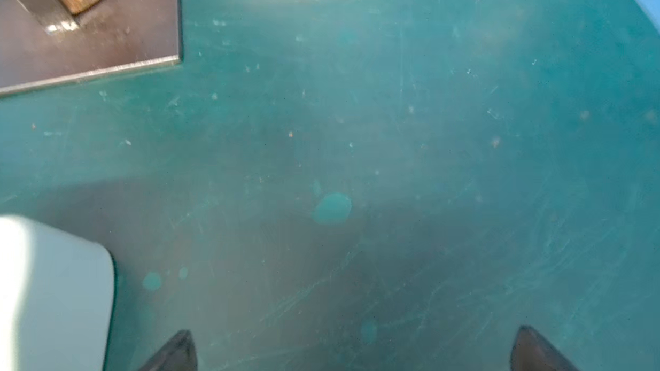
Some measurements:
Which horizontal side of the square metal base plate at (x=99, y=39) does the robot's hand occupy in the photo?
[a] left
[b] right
b
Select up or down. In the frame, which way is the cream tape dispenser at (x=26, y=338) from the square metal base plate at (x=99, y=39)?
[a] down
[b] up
a
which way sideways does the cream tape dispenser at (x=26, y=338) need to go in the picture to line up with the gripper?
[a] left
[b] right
b
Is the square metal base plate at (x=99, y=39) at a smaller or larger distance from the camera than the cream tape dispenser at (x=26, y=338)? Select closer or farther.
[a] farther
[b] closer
a
